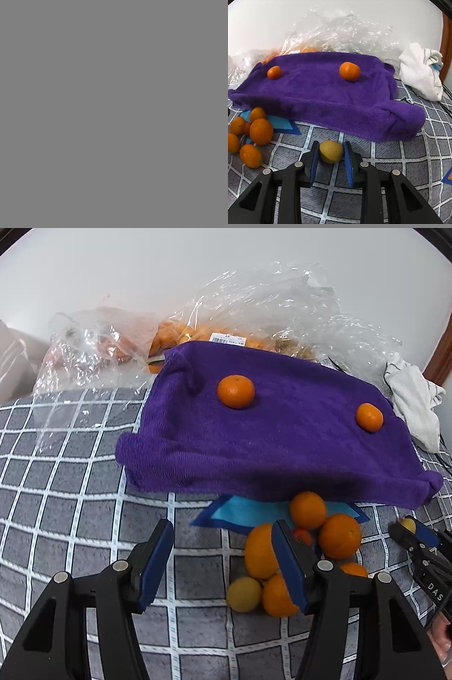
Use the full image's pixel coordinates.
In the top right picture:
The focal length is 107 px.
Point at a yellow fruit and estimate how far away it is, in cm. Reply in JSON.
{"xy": [331, 151], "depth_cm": 10.1}
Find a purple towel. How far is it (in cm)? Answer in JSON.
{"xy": [322, 96], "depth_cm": 18.2}
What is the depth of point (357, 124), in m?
0.124
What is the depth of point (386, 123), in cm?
10.9
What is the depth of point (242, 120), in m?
0.142
